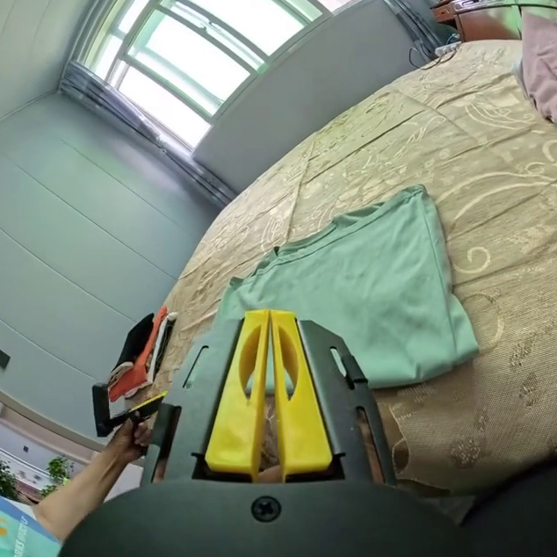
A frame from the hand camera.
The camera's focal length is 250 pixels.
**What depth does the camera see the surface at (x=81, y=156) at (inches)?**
About 78.1 in.

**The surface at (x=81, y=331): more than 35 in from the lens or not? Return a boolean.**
True

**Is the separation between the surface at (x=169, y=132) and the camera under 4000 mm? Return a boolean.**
True

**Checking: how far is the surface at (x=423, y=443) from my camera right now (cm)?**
About 19.0 cm.

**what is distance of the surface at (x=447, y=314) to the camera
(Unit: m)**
About 0.226 m.

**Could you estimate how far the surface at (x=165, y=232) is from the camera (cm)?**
About 247.8 cm.

